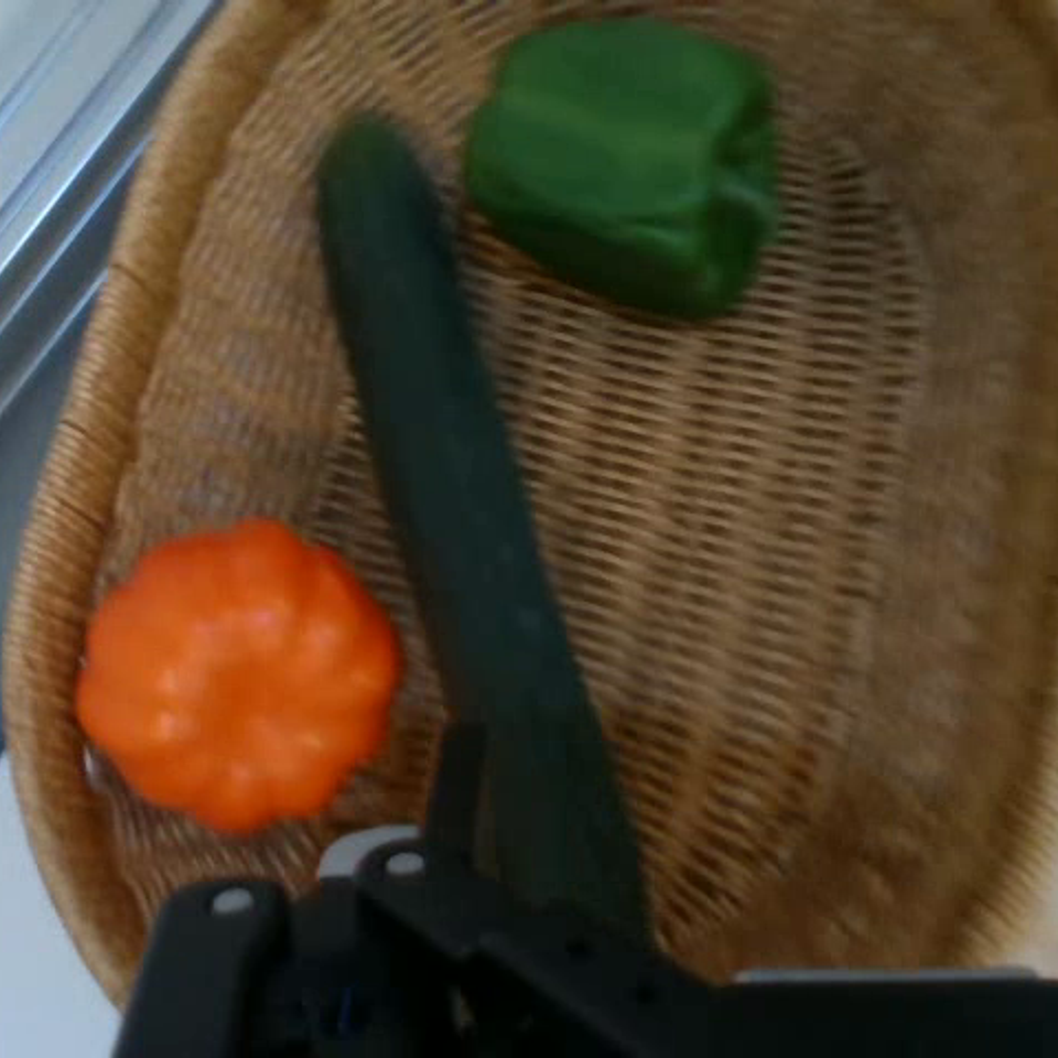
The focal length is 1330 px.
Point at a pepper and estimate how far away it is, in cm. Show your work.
Location: (633, 159)
Opposite edges: (485, 98), (778, 215)
Span in the image = sqrt((778 - 485)^2 + (215 - 98)^2) = 315 px
True span ≈ 8.6 cm
Depth = focal length * true span / span in the image = 1330 * 8.6 / 315 = 36.3 cm
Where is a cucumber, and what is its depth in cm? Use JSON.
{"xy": [457, 516], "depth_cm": 34.2}
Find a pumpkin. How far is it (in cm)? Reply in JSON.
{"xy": [239, 671], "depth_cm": 33.3}
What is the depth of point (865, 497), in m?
0.37
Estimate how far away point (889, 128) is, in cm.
37.9
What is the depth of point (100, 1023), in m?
0.41
